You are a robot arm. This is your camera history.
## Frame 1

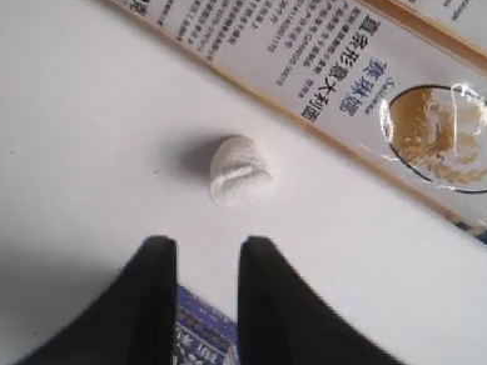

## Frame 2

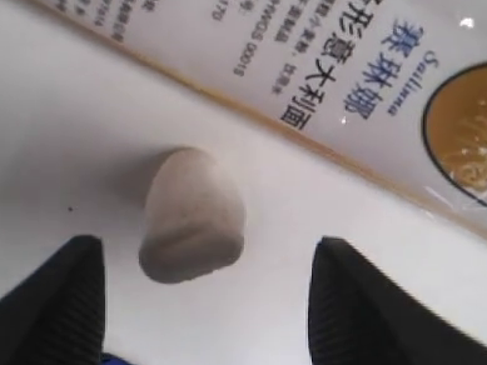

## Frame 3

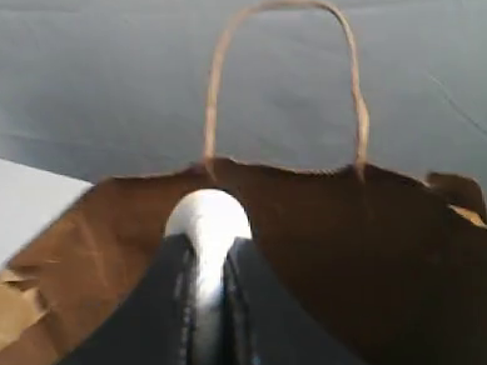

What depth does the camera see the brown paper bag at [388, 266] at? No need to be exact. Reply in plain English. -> The brown paper bag at [388, 266] is at a depth of 0.31 m.
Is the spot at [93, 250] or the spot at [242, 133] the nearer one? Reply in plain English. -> Weighing the spot at [93, 250] against the spot at [242, 133] for camera distance, the nearer is the spot at [93, 250].
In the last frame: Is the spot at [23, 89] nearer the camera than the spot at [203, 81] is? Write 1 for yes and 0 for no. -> 0
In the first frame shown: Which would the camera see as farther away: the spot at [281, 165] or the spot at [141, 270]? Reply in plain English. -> Of the spot at [281, 165] and the spot at [141, 270], the one sitting further away is the spot at [281, 165].
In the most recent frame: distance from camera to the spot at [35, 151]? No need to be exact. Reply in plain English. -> The distance from the camera to the spot at [35, 151] is 1.07 m.
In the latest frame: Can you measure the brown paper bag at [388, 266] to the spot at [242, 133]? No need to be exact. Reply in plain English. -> Measured in 3D, the distance from the brown paper bag at [388, 266] to the spot at [242, 133] is 0.55 m.
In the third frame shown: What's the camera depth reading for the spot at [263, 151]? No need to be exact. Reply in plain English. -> Looking through the camera, the spot at [263, 151] is about 0.84 m away.
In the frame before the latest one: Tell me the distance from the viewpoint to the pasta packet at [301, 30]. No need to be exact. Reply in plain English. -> The estimated depth of the pasta packet at [301, 30] from the camera is 0.12 m.
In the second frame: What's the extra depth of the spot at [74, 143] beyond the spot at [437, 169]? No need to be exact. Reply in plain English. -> With the spot at [437, 169] set to zero depth, the spot at [74, 143] sits at 0.02 m.
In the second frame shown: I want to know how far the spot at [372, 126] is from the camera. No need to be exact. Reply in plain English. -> From the look of it, the spot at [372, 126] is 0.12 m from the camera.
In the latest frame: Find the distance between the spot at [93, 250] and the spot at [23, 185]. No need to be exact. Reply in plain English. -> The real-world distance between the spot at [93, 250] and the spot at [23, 185] is approximately 0.44 m.
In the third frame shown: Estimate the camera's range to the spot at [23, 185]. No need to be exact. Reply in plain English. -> The spot at [23, 185] appears at a camera distance of 0.71 m.
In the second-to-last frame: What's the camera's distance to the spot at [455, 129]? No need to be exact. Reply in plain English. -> The z-distance from the camera to the spot at [455, 129] is 0.12 m.
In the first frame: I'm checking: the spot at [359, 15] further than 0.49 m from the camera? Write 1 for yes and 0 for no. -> 0
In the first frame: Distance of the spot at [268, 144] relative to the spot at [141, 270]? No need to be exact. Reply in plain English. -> Taking depth into account, the spot at [141, 270] and the spot at [268, 144] are 0.14 m apart.
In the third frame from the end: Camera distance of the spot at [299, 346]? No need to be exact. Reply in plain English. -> Along the camera's viewing axis, the spot at [299, 346] is 0.08 m out.
